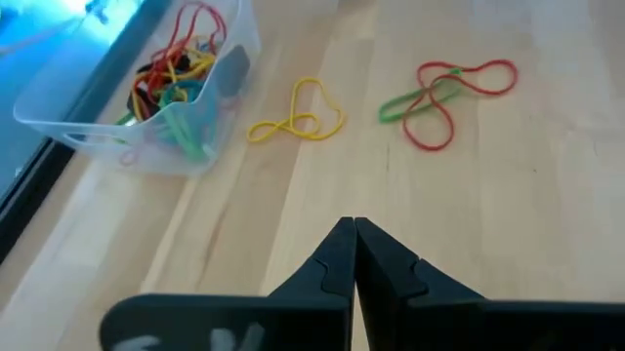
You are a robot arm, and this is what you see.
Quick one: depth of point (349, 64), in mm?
301
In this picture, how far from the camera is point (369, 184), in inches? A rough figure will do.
9
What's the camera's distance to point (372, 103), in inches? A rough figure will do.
11
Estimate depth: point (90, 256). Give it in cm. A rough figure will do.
25
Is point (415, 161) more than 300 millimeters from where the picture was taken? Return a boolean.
False
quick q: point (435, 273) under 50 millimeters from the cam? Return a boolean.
False
